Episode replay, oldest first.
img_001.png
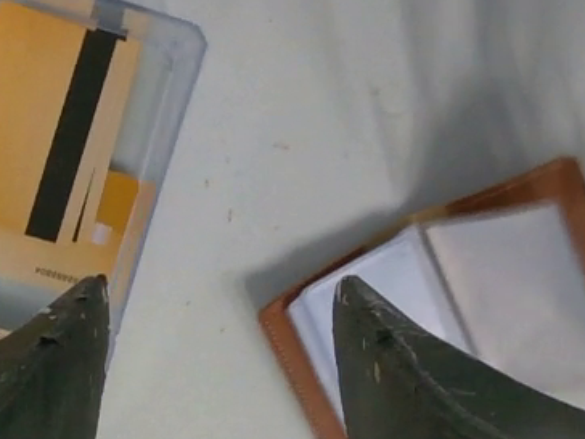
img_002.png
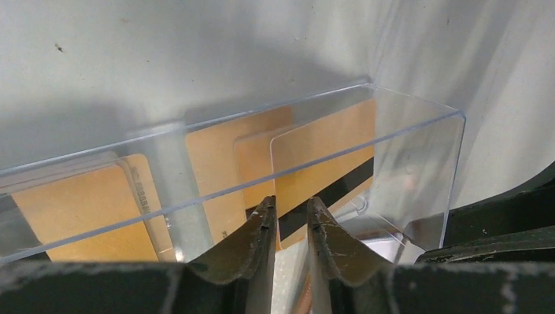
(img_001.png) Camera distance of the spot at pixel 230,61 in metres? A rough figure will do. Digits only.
0.29
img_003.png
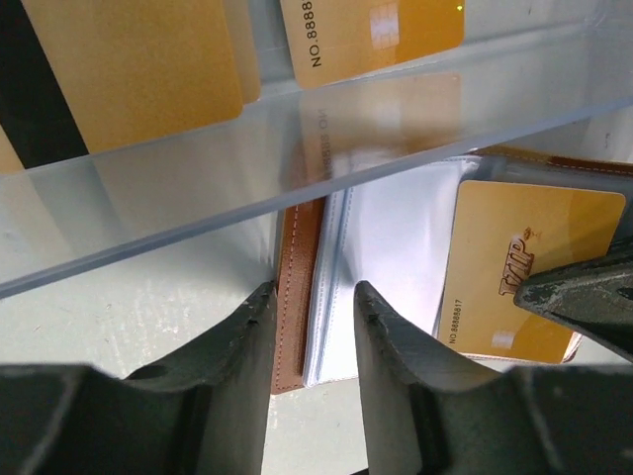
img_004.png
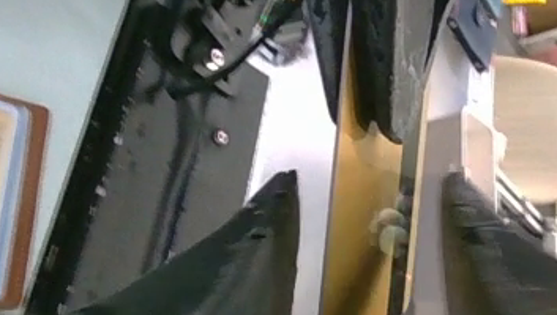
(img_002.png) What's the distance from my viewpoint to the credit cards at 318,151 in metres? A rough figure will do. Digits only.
0.18
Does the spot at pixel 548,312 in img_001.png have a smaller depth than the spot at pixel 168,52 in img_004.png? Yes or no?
Yes
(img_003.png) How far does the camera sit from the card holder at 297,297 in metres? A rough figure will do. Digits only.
0.15
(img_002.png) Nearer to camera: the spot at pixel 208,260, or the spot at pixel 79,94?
spot at pixel 208,260
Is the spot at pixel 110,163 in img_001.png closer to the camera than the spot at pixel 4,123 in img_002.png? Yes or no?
No
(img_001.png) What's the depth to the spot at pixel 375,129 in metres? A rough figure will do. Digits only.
0.31
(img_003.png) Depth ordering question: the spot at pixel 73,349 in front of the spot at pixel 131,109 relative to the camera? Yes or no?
No
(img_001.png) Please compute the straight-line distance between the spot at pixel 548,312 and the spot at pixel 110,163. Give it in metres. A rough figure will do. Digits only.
0.23
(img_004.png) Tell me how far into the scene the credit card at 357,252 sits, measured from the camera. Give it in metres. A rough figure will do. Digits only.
0.12
